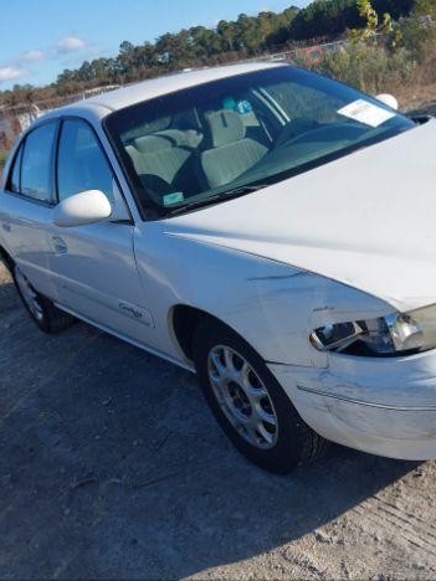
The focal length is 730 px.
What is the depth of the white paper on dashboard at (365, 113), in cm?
407.0
